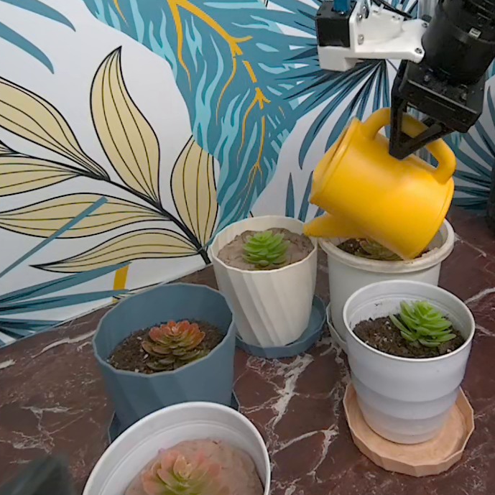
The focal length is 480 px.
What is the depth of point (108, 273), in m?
0.743
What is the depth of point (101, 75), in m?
0.659
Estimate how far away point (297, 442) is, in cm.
50.5
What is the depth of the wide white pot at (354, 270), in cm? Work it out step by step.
Physical size ≈ 13.2 cm
Edge pixels: (329, 284), (439, 267)
Size in pixels = √((439 - 329)² + (284 - 267)²) = 111 px
Depth = focal length · physical size / size in pixels = 480 · 13.2 / 111 = 57.1 cm
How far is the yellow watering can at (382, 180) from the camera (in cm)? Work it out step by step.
Physical size ≈ 13.1 cm
Edge pixels: (318, 165), (452, 196)
Size in pixels = √((452 - 318)² + (196 - 165)²) = 138 px
Depth = focal length · physical size / size in pixels = 480 · 13.1 / 138 = 45.6 cm
